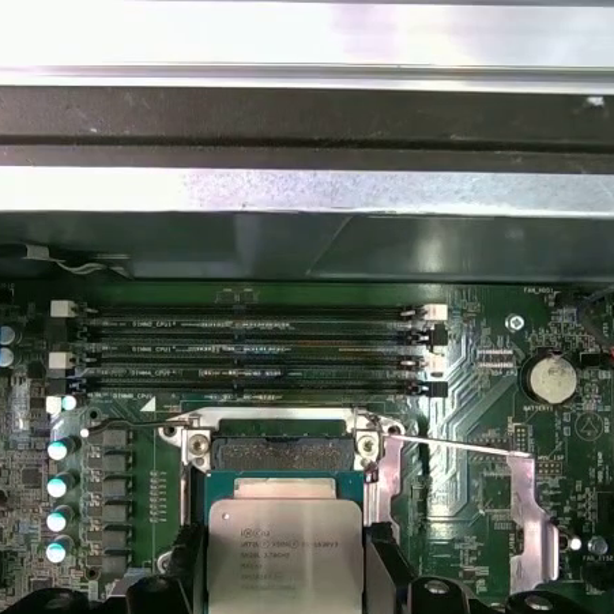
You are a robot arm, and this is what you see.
[INFO] the cpu near (282, 564) vs the open socket near (282, 451) nearer: The cpu
[INFO] the coin battery near (550, 377) range from camera: 22.4 cm
[INFO] the coin battery near (550, 377) breadth: 2.3 cm
